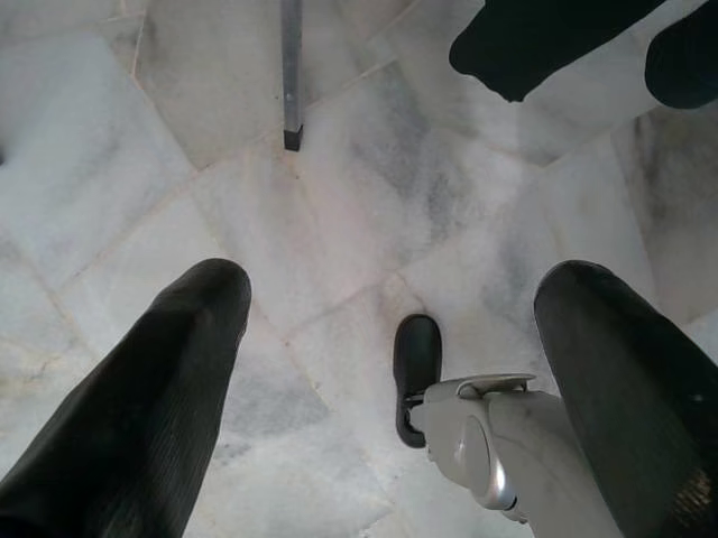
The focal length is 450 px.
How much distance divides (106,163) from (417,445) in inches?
23.80

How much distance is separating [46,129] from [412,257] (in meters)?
0.56

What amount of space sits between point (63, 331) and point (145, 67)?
0.40m

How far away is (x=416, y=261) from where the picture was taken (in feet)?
2.14

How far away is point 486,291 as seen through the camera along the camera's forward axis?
25.80 inches

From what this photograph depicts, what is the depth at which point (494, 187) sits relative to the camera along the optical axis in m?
0.65

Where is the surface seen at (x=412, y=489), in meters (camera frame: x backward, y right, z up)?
(-0.666, 0.082, -0.323)

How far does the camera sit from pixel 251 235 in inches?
25.57

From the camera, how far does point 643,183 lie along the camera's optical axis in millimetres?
652

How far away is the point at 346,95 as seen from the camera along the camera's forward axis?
637 millimetres

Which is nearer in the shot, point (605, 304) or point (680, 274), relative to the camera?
point (605, 304)

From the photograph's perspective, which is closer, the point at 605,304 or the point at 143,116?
the point at 605,304

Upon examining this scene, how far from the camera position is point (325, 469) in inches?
26.20

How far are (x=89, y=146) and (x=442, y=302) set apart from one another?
22.00 inches

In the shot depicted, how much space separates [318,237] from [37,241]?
411mm

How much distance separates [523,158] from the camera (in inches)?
25.39

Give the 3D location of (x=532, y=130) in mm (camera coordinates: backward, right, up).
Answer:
(-642, 252, 205)

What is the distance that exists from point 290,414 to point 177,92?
49.3cm

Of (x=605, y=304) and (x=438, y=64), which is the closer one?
(x=605, y=304)

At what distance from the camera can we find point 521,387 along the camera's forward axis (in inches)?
14.29

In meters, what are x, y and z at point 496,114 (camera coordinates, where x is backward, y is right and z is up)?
(-0.640, 0.200, 0.226)
